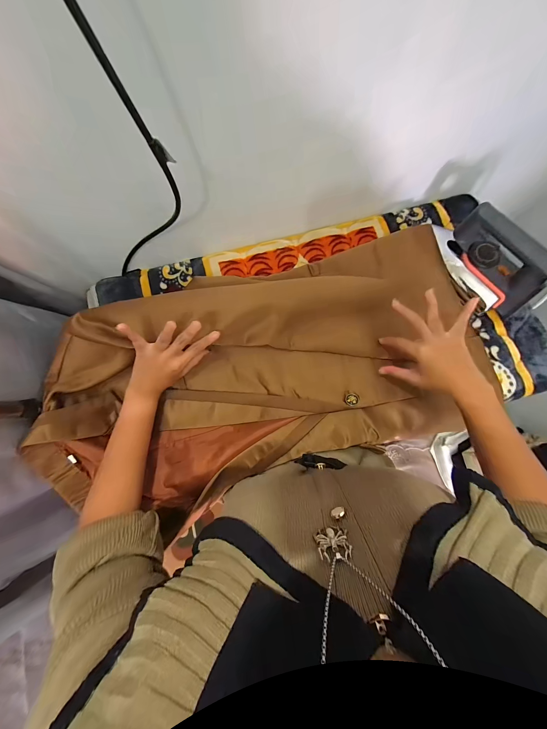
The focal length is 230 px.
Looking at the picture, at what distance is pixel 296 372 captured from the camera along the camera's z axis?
398mm

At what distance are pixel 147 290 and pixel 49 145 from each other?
20.4cm

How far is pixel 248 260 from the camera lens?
1.462 ft

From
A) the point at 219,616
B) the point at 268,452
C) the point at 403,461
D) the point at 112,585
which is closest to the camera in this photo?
the point at 219,616

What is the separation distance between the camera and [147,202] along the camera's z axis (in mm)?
393

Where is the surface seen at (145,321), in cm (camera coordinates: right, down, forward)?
(-18.6, -6.3, 33.8)

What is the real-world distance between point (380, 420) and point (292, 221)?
41.5 centimetres

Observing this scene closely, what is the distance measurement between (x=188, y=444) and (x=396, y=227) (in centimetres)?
55.9

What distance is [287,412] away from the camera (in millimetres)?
386

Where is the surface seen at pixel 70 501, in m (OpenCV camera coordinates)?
(-0.295, 0.199, 0.338)

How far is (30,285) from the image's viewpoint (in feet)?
1.272

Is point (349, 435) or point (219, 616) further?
point (349, 435)

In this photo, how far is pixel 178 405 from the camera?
39.0 centimetres

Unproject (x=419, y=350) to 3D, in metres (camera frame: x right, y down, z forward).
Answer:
(0.205, -0.020, 0.326)

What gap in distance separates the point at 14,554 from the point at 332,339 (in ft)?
2.094

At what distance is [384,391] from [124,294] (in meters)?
0.515

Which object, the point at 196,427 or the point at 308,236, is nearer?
the point at 196,427

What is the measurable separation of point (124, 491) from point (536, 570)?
0.414 metres

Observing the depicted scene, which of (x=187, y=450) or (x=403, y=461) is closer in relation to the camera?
(x=187, y=450)

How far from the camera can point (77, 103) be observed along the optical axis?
292 mm

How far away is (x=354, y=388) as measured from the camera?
393mm

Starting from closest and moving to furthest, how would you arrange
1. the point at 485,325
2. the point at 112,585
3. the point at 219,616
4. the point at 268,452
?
the point at 219,616, the point at 112,585, the point at 268,452, the point at 485,325

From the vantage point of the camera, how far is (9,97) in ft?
0.817
